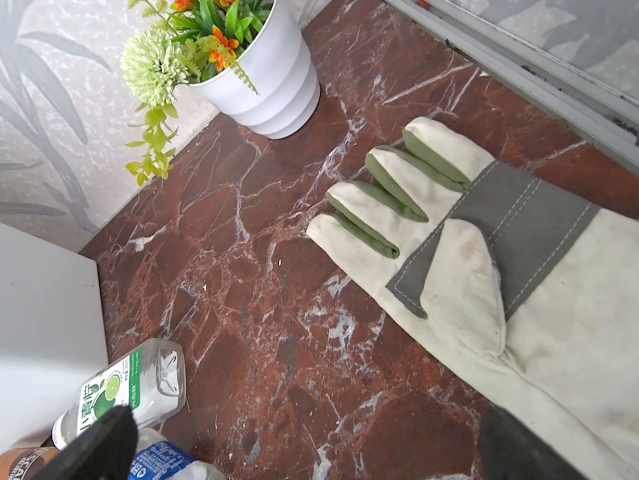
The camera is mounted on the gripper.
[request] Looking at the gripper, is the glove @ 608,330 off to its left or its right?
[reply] right
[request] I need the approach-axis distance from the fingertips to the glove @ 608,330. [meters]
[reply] 0.086 meters
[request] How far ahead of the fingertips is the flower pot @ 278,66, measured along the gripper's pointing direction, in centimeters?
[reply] 30.1 centimeters
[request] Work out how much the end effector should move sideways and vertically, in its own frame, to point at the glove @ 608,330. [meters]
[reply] right: 0.172 meters, then down: 0.051 meters
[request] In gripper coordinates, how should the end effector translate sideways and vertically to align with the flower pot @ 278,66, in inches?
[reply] left: 0.7 inches, then up: 2.4 inches
